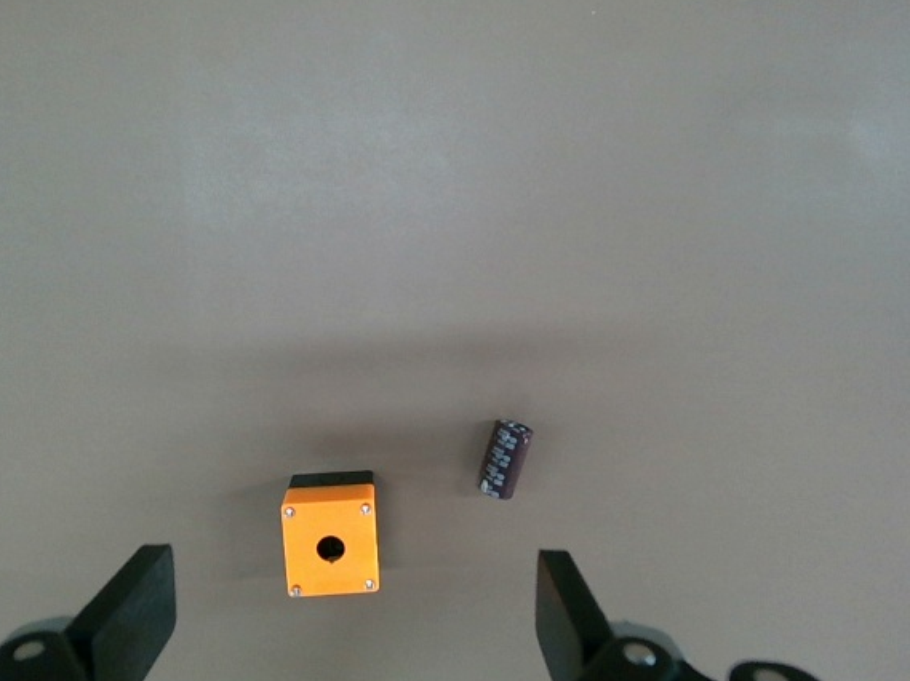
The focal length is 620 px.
**Question:** If this picture were rotated 180 degrees, would the small orange-capped push button at pixel <328, 509> end up to the left or right of the small black cylinder at pixel <510, 437>?
**Answer:** right

**Question:** Would light from a torch held at the small black cylinder at pixel <510, 437> have to travel left or right across the picture to reach the small orange-capped push button at pixel <328, 509>?
**Answer:** left

